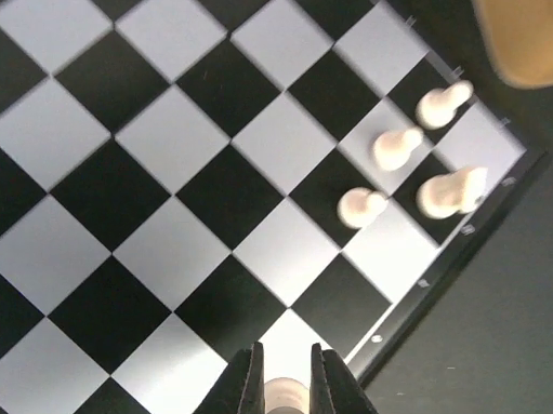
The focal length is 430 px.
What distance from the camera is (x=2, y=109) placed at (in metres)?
0.160

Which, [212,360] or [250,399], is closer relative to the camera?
[250,399]

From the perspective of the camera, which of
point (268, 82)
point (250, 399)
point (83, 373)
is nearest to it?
point (250, 399)

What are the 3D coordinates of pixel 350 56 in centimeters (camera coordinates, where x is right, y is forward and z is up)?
(3.2, 18.7, 6.5)

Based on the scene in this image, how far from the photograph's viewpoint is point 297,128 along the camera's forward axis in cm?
17.8

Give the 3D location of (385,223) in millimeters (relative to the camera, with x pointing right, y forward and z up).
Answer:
(46, 178, -7)

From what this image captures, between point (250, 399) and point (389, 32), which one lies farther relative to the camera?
point (389, 32)

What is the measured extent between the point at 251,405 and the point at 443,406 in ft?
0.518

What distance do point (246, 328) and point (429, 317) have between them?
0.088 m

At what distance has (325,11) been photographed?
0.188 metres

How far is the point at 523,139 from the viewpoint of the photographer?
19.6 cm

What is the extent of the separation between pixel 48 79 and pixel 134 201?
57mm

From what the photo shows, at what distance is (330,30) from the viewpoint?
0.613ft

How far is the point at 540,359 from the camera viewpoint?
199mm

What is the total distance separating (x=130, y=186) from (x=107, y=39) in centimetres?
5.9

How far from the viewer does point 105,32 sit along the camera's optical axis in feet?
0.558

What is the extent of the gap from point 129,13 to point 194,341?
0.132 m

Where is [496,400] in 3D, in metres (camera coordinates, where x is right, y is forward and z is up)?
(0.104, 0.192, -0.091)

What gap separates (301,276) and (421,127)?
0.279ft

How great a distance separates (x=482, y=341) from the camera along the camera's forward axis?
0.195 meters

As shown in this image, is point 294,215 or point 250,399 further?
point 294,215

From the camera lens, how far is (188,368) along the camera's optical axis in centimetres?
15.7

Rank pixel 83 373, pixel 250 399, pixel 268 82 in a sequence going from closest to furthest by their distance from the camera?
pixel 250 399 < pixel 83 373 < pixel 268 82
